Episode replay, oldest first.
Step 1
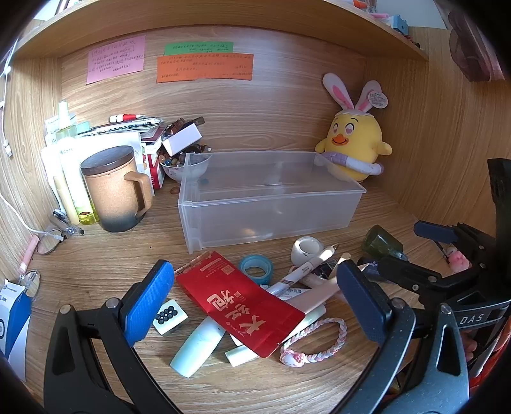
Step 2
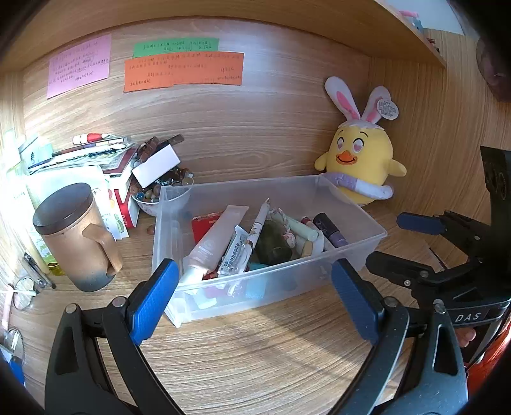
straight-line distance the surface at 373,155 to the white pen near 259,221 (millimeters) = 251
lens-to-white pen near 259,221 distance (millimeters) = 239
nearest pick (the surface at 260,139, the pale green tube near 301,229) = pale green tube near 301,229
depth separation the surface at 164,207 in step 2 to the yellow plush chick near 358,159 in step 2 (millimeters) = 104
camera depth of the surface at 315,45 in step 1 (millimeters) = 341
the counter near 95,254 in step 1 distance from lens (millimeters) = 207
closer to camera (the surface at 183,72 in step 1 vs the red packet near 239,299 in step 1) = red packet near 239,299 in step 1
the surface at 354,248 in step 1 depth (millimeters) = 262
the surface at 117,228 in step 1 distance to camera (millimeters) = 243
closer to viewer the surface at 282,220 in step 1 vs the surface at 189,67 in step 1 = surface at 282,220 in step 1
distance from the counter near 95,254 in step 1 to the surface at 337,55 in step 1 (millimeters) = 655
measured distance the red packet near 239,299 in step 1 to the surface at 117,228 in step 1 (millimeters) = 218
